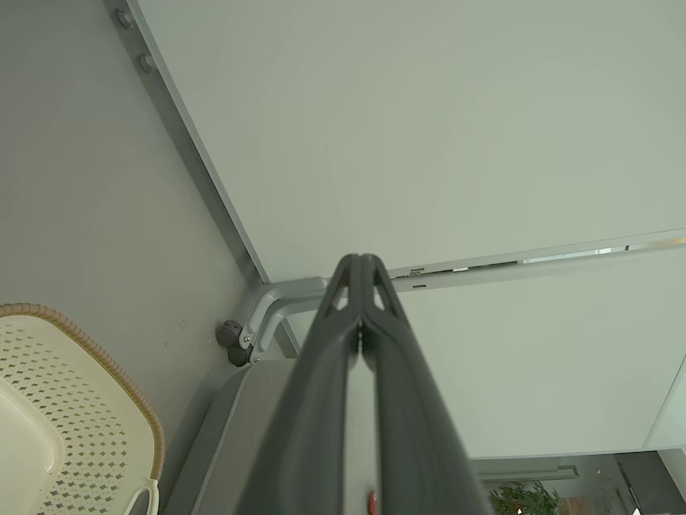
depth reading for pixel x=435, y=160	71.1 centimeters
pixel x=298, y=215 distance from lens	82.6 centimeters
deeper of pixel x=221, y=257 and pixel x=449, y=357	Pixel x=449, y=357
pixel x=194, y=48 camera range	63.0 centimeters
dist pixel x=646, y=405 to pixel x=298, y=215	128.9 centimeters
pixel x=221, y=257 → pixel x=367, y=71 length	55.6 centimeters
